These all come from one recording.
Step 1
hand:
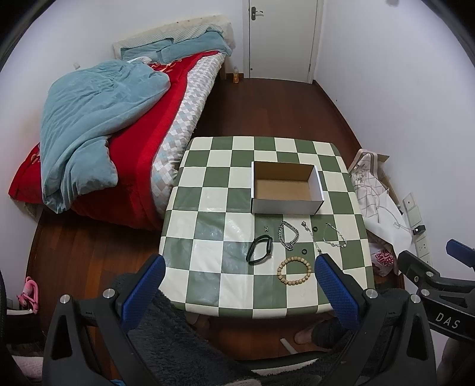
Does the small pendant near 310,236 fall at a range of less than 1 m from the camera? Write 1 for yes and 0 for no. 1
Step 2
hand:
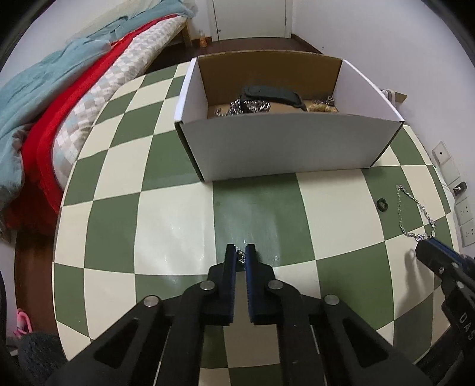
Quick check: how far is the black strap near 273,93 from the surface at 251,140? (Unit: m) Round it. 0.06 m
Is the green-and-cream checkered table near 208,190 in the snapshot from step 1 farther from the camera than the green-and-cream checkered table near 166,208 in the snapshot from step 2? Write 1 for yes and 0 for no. 1
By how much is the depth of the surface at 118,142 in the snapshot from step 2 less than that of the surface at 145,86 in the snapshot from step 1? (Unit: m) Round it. 0.48 m
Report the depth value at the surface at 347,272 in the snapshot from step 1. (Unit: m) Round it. 0.38 m
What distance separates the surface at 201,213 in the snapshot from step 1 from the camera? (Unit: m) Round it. 0.48 m
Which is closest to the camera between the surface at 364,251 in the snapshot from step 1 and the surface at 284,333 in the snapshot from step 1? the surface at 364,251 in the snapshot from step 1
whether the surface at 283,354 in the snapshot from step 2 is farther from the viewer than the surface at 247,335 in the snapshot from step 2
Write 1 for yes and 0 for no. 0
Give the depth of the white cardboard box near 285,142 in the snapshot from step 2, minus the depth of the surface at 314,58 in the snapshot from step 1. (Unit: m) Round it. -1.53 m
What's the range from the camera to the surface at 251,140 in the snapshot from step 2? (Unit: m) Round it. 0.12 m
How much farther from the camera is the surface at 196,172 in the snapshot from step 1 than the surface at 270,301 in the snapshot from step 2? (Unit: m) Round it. 0.49 m
